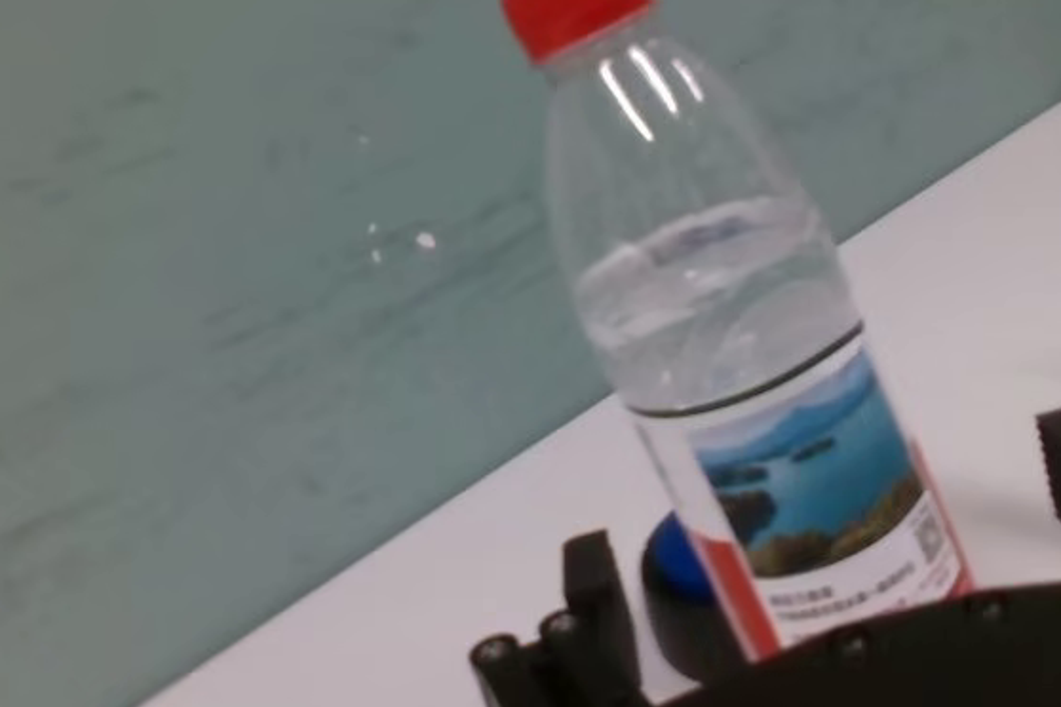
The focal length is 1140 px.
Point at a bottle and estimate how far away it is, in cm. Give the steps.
Location: (698, 259)
Opposite edges: (590, 339), (831, 240)
Span in the image = √((831 − 590)² + (339 − 240)²) = 261 px
Real span ≈ 5.9 cm
Depth = focal length × real span ÷ span in the image = 1140 × 5.9 ÷ 261 = 25.8 cm
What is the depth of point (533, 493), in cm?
55.3
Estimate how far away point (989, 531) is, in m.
0.382
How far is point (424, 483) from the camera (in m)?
0.582
